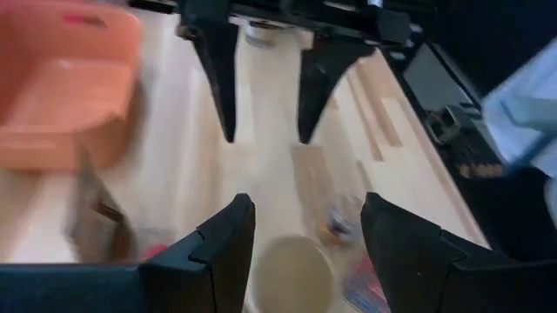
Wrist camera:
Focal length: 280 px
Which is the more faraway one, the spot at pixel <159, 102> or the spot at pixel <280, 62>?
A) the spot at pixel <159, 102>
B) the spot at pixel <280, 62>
B)
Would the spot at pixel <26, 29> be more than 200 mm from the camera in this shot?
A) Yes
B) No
A)
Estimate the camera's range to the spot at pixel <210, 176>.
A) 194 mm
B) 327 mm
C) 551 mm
B)
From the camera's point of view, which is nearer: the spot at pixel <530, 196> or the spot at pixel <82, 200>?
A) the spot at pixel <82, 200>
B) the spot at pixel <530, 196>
A)
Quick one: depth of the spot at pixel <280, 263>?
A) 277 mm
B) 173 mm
B)
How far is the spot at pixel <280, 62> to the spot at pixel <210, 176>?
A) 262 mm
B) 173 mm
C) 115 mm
A)
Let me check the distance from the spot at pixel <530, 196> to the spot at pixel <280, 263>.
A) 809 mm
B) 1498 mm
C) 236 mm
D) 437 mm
D)
